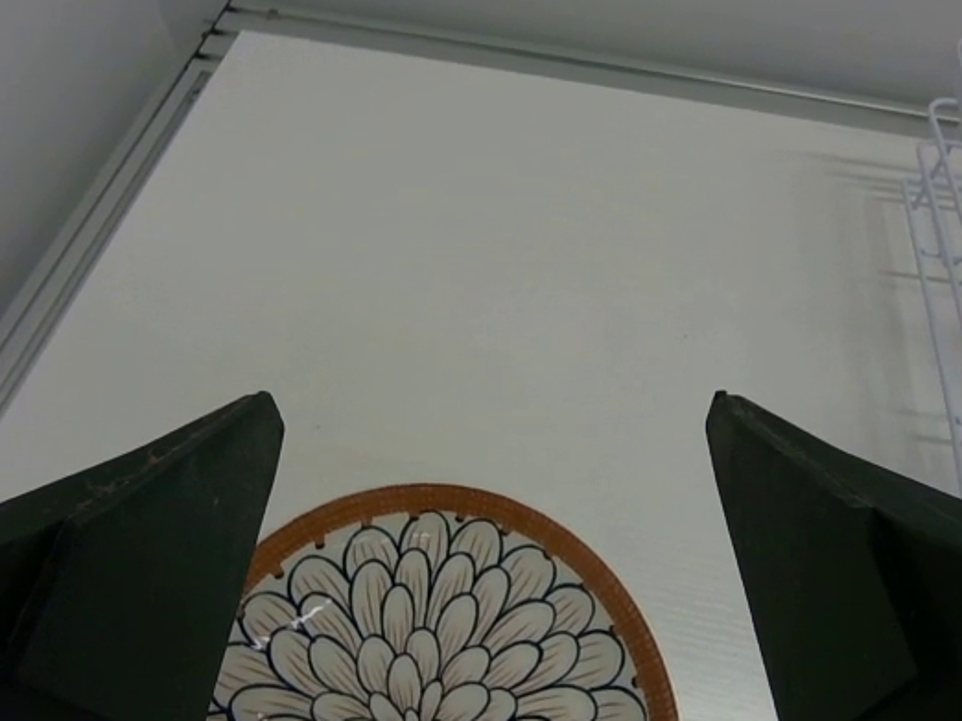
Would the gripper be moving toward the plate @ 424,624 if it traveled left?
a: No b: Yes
b

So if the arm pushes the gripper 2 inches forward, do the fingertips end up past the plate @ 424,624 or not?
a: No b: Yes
b

